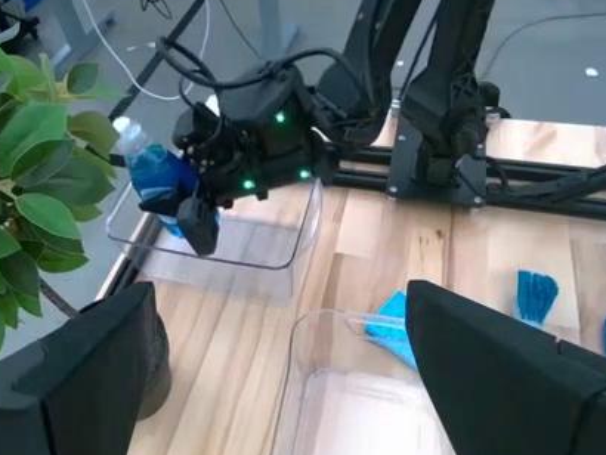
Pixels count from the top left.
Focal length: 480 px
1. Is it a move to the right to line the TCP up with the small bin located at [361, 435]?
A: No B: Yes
B
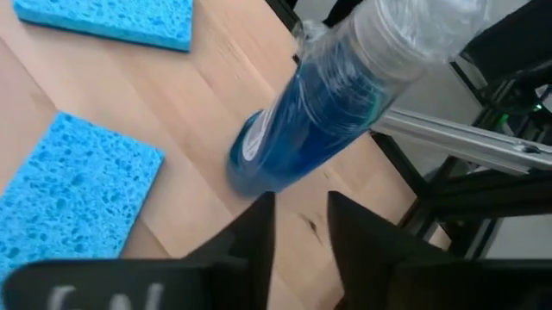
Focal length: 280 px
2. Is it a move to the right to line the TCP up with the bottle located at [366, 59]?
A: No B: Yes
B
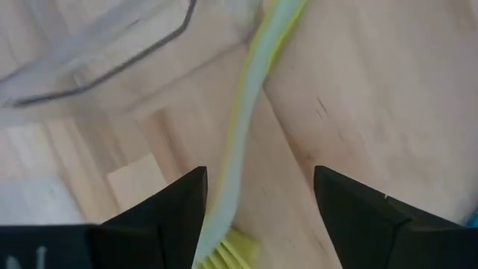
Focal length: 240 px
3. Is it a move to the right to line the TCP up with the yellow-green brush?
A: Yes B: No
B
